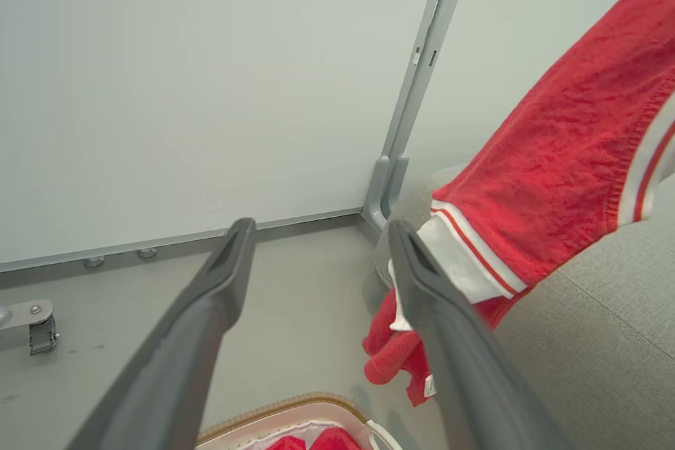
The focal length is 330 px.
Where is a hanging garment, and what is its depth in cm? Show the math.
Location: (571, 168)
Edge pixels: (545, 73), (654, 190)
Size in pixels = sqrt((654 - 545)^2 + (190 - 73)^2) = 160 px
Physical size ≈ 9.4 cm
Distance from the camera = focal length * physical size / size in pixels = 330 * 9.4 / 160 = 19.4 cm
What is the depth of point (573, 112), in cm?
19.2
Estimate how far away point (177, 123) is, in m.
0.561
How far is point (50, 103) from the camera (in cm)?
45.9
